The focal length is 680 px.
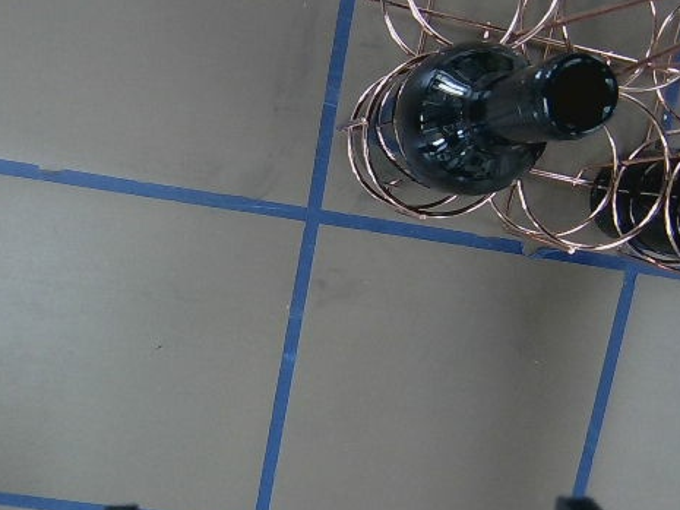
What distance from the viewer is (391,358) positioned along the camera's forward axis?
0.494m

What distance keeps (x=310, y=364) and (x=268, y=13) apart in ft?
0.800

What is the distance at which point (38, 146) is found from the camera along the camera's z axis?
447 millimetres

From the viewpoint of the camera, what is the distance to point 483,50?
0.318 meters

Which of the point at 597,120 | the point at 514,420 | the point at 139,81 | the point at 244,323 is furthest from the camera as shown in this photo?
the point at 514,420

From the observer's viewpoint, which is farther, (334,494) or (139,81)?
(334,494)

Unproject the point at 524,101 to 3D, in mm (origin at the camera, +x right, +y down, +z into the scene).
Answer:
(65, -54, 246)

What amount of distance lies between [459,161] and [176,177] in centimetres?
22.1

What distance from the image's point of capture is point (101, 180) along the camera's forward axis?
45.4 cm

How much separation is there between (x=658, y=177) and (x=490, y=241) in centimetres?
11.7

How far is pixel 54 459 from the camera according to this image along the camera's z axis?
47.5cm

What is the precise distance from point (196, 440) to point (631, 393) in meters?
0.323

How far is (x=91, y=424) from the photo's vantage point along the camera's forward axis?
474 millimetres

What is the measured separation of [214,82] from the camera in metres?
0.455

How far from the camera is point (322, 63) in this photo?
462 mm

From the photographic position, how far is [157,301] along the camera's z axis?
1.540ft

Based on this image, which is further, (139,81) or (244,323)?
(244,323)

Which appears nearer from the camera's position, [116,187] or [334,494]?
[116,187]

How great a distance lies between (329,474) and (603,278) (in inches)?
9.64

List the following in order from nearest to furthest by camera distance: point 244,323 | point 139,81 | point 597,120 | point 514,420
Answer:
point 597,120, point 139,81, point 244,323, point 514,420

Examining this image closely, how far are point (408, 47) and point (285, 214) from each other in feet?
0.445

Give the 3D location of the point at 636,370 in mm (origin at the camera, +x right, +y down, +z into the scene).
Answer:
(219, 86, 518)

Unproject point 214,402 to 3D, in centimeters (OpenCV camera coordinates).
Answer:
(-9.0, 10.6, 48.3)
